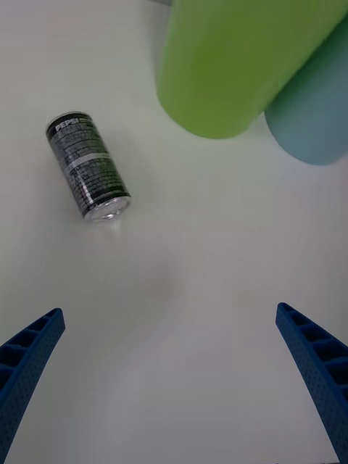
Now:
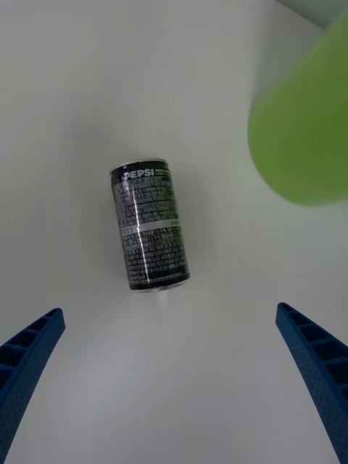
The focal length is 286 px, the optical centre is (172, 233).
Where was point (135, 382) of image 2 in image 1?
[108, 297]
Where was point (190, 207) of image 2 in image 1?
[124, 157]
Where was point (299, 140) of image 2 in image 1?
[186, 76]
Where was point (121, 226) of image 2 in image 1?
[63, 169]
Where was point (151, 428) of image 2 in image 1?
[131, 332]
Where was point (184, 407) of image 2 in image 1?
[157, 310]
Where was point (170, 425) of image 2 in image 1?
[149, 327]
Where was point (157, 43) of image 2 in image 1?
[67, 47]
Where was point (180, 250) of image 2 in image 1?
[116, 175]
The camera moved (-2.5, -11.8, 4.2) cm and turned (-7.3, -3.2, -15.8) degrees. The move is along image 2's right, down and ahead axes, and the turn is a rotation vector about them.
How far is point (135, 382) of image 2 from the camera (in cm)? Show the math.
Match in image 1: (108, 297)
Lens distortion: small
Without the rotation = (108, 297) rotated by (7.3, 3.2, 15.8) degrees = (116, 243)
Parallax in y = 243 - 382 = -139 px
Pixels from centre = 243 - 233 = 10 px
Depth = (focal length * move down - pixels from centre * move ahead) / parallax = (286 * (-11.8) - 10 * 4.2) / (-139) = (-3374.8 - 42) / (-139) = -3416.8 / (-139) = 24.6 cm
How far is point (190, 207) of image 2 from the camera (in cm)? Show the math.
Match in image 1: (124, 157)
Lens distortion: small
Without the rotation = (124, 157) rotated by (7.3, 3.2, 15.8) degrees = (167, 109)
Parallax in y = 109 - 207 = -98 px
Pixels from centre = 109 - 233 = -124 px
Depth = (focal length * move down - pixels from centre * move ahead) / parallax = (286 * (-11.8) - (-124) * 4.2) / (-98) = (-3374.8 - (-520.8)) / (-98) = -2854 / (-98) = 29.1 cm
